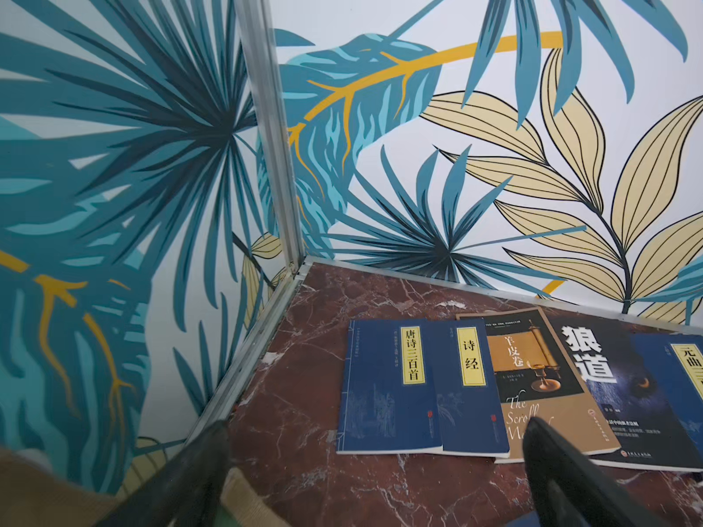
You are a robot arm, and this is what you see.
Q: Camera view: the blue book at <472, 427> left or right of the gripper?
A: right
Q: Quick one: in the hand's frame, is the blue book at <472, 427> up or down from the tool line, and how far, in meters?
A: You'd move 0.256 m down.
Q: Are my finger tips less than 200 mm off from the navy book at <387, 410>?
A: no
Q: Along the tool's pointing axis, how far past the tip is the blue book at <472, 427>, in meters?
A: About 0.184 m along the axis.
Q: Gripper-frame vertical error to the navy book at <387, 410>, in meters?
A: The gripper should go 0.249 m down.
